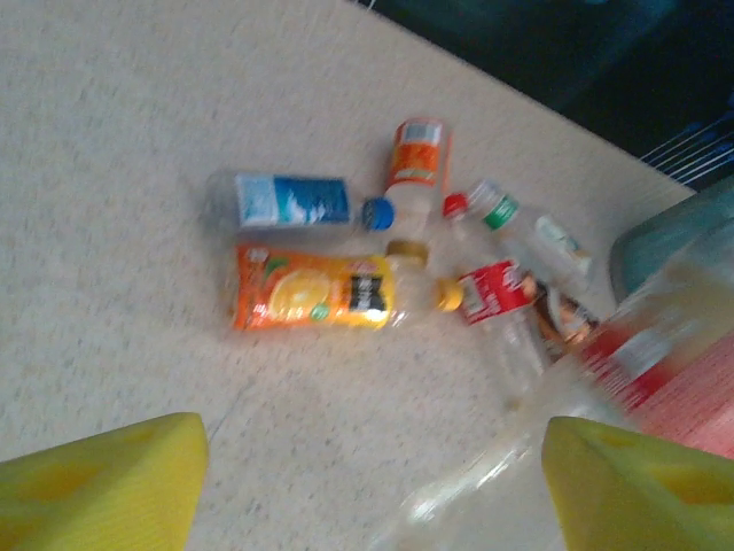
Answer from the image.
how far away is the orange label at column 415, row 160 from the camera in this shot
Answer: ~0.420 m
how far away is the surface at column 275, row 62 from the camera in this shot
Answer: ~0.462 m
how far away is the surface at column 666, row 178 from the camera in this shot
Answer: ~0.749 m
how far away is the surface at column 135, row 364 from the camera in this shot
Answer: ~0.313 m
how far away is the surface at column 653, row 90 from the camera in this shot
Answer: ~0.611 m
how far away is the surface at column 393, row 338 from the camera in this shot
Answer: ~0.412 m
